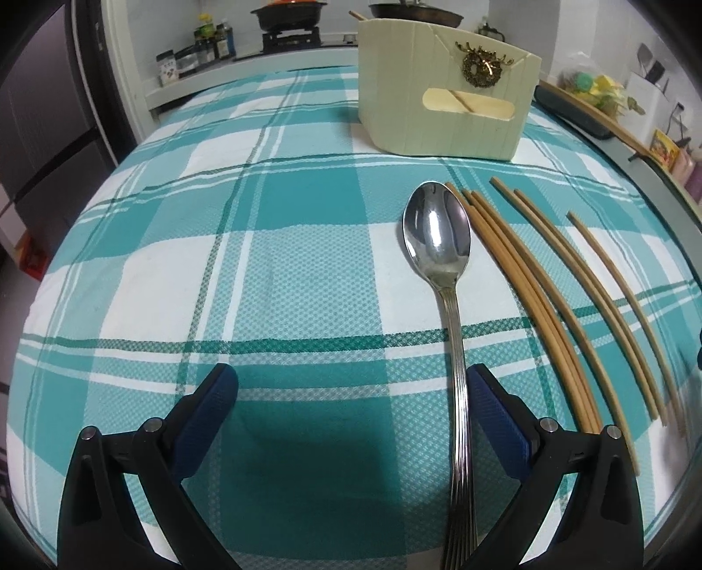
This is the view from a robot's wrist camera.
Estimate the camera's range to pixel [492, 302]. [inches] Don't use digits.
five inches
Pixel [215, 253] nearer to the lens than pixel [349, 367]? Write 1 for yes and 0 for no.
0
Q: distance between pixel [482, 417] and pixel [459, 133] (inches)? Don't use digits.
nine inches
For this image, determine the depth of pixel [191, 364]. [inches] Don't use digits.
four inches
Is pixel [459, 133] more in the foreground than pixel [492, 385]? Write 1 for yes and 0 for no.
0
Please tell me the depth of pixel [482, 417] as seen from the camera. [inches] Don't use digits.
three inches
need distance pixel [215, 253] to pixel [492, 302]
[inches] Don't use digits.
six inches
